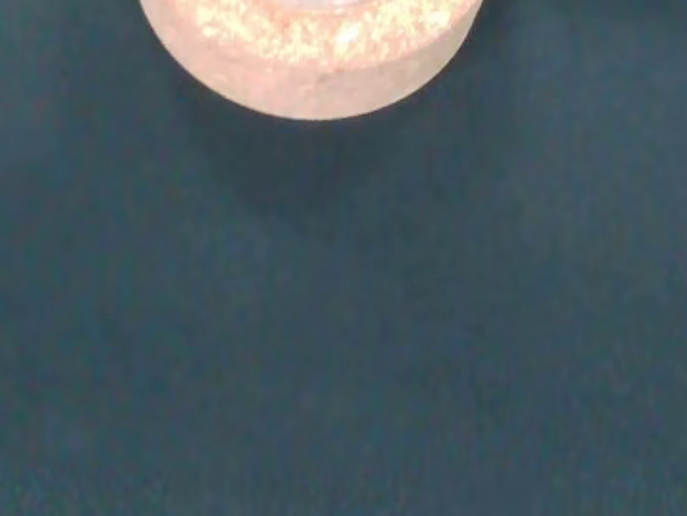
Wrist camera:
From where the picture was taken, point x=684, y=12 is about 27 centimetres away.
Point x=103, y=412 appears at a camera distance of 24 centimetres.
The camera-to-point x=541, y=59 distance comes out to 26 centimetres.
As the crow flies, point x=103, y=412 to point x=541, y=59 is 12 centimetres.
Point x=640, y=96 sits 26 centimetres from the camera.
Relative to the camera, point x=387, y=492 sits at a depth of 24 centimetres.
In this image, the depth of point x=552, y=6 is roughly 26 centimetres.
